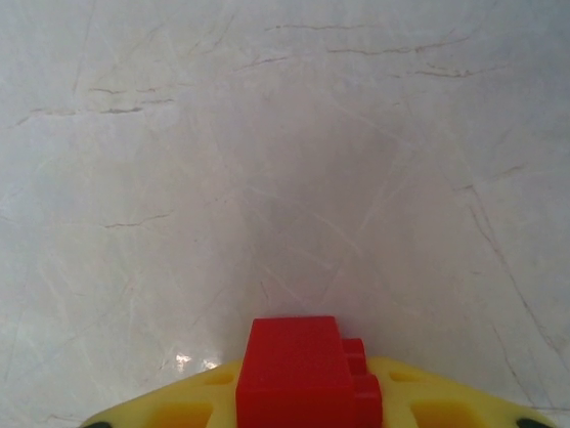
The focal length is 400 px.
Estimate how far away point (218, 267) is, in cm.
9.7
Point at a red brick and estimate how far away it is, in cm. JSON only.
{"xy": [304, 389], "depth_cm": 6.6}
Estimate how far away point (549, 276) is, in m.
0.088
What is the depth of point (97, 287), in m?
0.101
